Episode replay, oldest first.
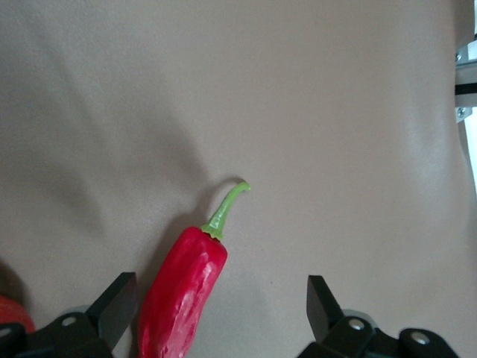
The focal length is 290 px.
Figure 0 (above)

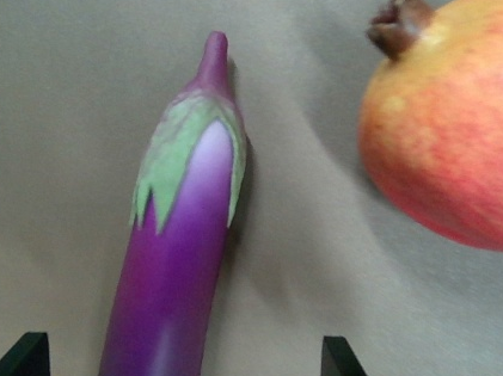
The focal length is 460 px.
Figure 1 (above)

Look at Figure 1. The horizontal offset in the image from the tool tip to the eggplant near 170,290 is 0.4cm left.
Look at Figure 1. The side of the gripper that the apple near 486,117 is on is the right.
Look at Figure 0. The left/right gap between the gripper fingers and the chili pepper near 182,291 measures 2.6cm left.
